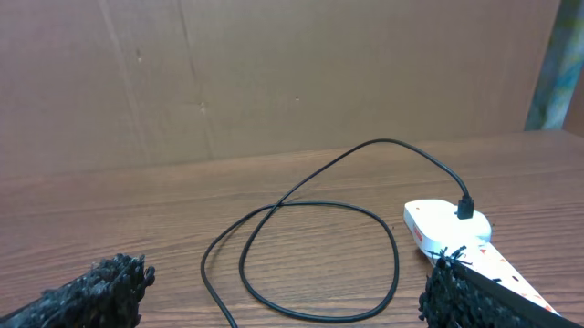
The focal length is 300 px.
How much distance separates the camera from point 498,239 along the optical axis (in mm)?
346

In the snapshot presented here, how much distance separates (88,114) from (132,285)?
65.2 centimetres

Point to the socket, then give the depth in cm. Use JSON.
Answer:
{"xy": [448, 224], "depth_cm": 29.9}

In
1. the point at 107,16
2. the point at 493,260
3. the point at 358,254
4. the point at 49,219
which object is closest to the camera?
the point at 493,260

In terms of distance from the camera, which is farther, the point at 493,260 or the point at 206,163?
the point at 206,163

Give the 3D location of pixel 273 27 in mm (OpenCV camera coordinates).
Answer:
(-29, -246, 535)

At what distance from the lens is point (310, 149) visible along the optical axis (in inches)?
25.05

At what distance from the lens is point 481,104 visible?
59.0 cm

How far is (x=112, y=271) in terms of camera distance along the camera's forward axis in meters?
0.078

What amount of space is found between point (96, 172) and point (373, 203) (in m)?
0.593

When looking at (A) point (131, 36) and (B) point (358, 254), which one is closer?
(B) point (358, 254)

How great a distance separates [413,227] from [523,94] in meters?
0.454

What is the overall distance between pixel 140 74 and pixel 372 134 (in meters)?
0.479

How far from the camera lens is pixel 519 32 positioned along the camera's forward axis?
1.745ft

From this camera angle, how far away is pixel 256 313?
11.50 inches

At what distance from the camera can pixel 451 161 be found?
52.7 cm

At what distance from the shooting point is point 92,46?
1.812ft

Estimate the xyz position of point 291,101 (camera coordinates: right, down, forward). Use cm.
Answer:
(0.4, -12.3, 59.3)
